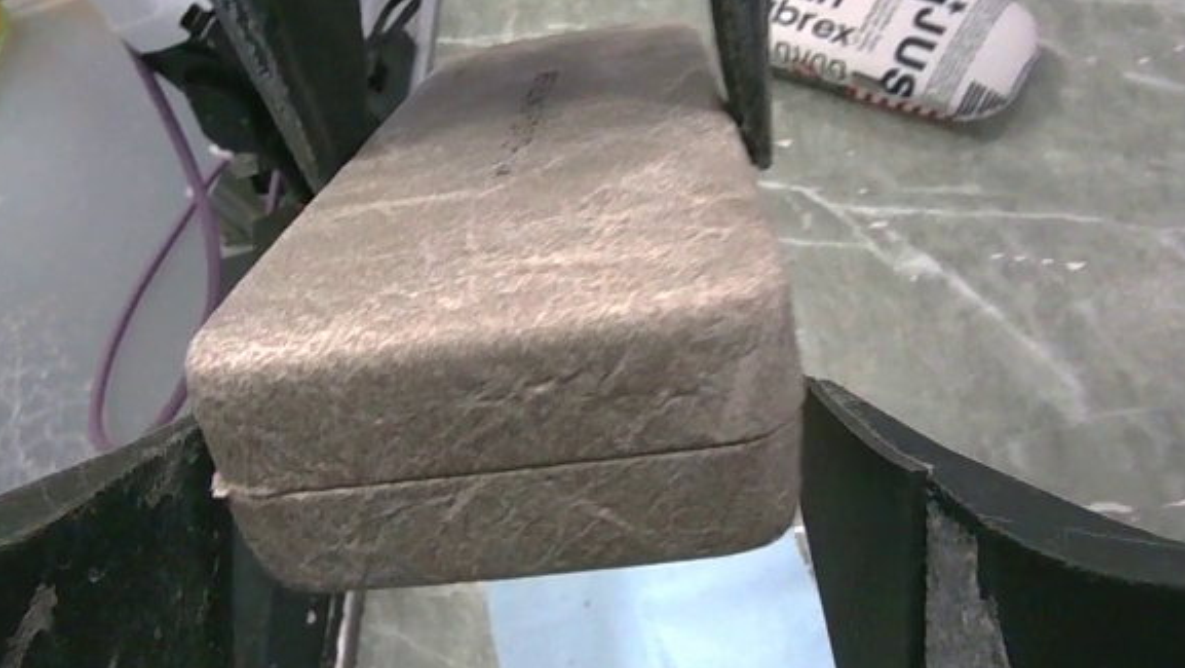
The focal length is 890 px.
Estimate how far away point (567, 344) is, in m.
0.086
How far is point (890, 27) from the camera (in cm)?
41.4
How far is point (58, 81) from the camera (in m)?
0.718
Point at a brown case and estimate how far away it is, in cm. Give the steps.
Position in the image: (502, 389)
Edge pixels: (191, 351), (786, 276)
Apparent span = √((786 - 191)² + (351 - 276)²) = 600 px
Real span ≈ 6.2 cm
Distance from the camera = focal length · real span / apparent span = 890 · 6.2 / 600 = 9.2 cm
